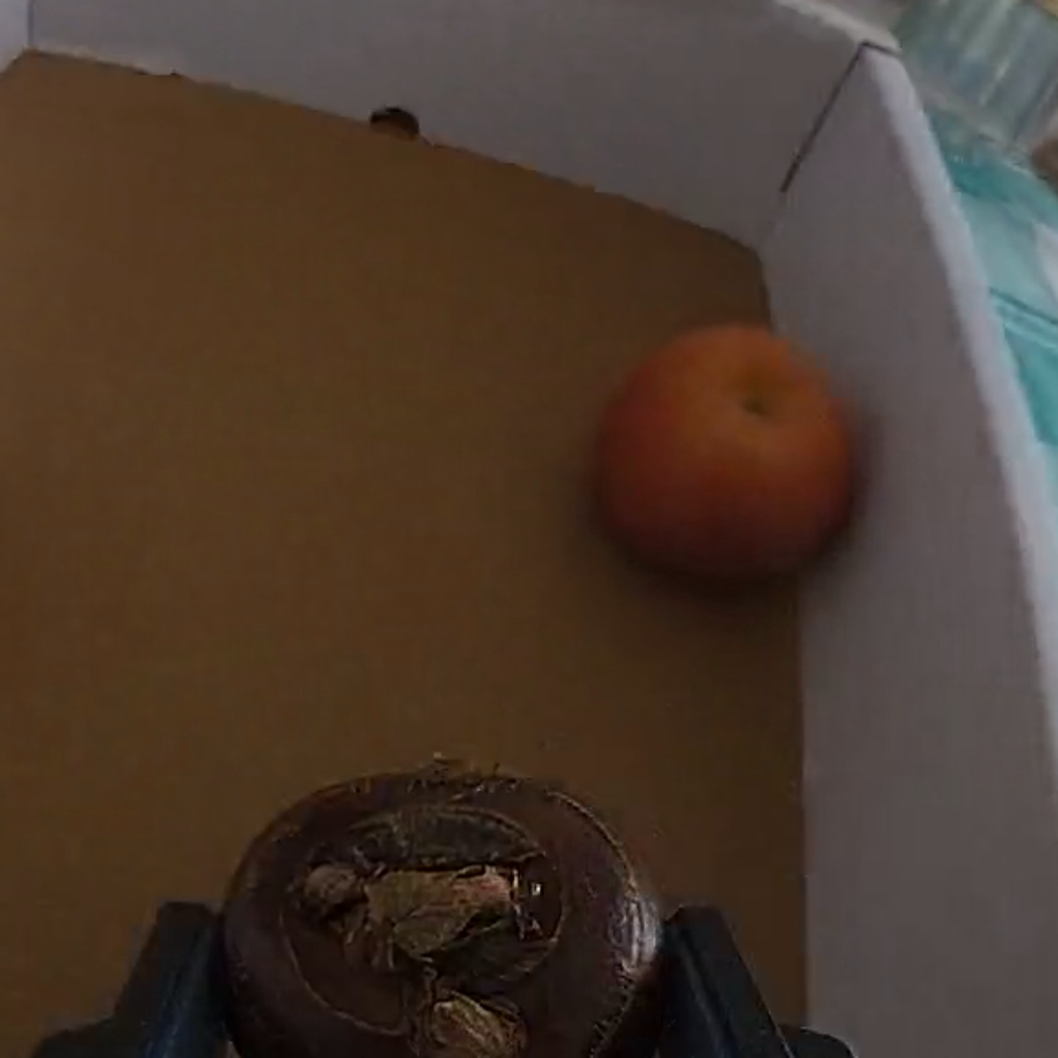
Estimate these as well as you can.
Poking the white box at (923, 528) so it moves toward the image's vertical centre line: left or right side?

right

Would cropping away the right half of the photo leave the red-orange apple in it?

no

